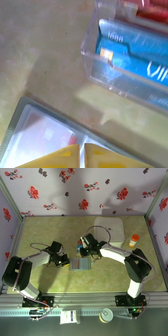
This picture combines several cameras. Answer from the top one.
Looking through the camera, the reddish card located at (x=48, y=133) is about 170mm away.
In terms of distance to the camera, between the spot at pixel (x=49, y=136) and the spot at pixel (x=96, y=63) the larger belongs to the spot at pixel (x=49, y=136).
From the lens, the spot at pixel (x=52, y=33) is about 192mm away.
The blue credit card located at (x=148, y=66) sits 128mm from the camera.
